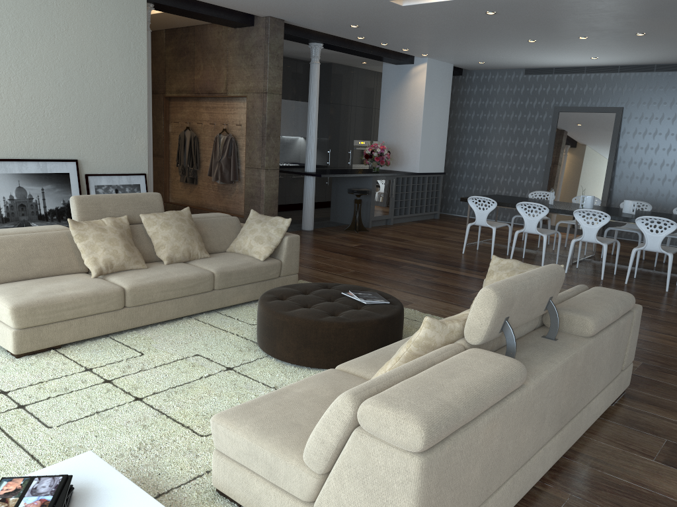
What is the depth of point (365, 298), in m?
4.254
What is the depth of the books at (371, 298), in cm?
427.6
